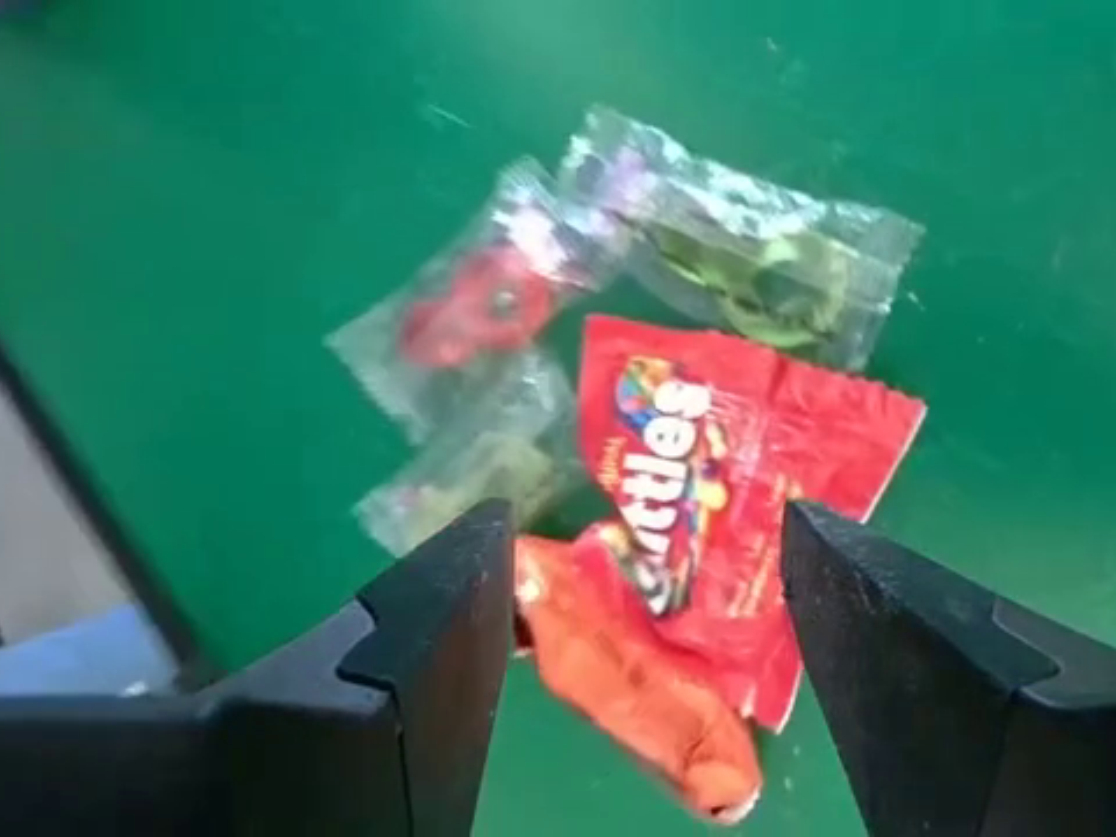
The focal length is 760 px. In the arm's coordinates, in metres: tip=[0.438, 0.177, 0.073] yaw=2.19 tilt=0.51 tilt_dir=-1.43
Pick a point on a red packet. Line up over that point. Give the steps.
Red packet: pixel (726, 431)
Where the gripper would land: (767, 470)
Offset right in the image ≈ -0.009 m
Offset up in the image ≈ 0.009 m
Image right, in the arm's axes = (cos(yaw), sin(yaw)) = (cos(2.19), sin(2.19)) = (-0.580, 0.814)
Image up, in the arm's axes = (-sin(yaw), cos(yaw)) = (-0.814, -0.580)
Move = offset right × image right + offset up × image up = -0.009 × (-0.580, 0.814) + 0.009 × (-0.814, -0.580) = (-0.002, -0.013) m
Target = tip + move = (0.438, 0.177) + (-0.002, -0.013) = (0.436, 0.164) m
Distance to move = √((-0.002)² + (-0.013)²) = 0.013 m
Already lined up (within 0.02 m)? 0.013 < 0.02, so yes
